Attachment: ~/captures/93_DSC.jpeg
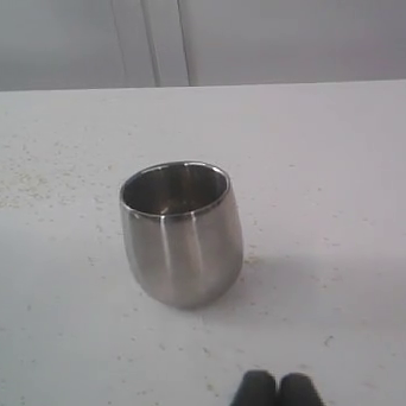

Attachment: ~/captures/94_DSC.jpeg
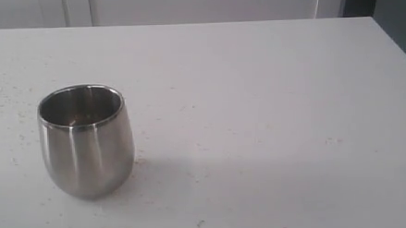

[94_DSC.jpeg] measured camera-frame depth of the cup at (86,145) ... 353mm
